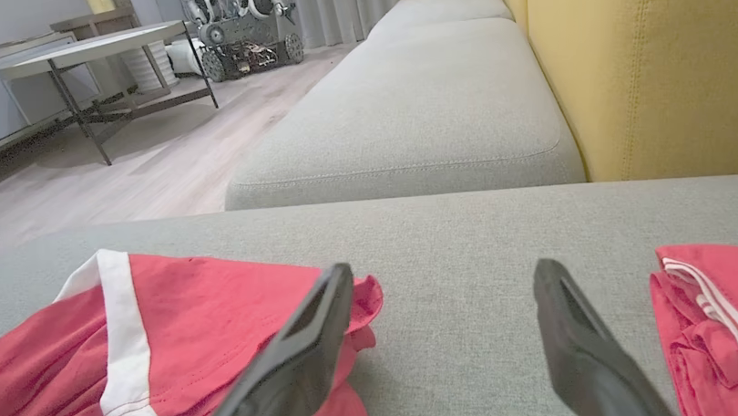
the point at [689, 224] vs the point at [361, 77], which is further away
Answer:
point at [361, 77]
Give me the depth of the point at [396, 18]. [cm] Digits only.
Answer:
193.6
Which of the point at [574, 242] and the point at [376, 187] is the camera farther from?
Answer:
point at [376, 187]
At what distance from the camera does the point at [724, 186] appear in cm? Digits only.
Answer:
38.1
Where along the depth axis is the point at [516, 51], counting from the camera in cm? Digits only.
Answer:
104.7
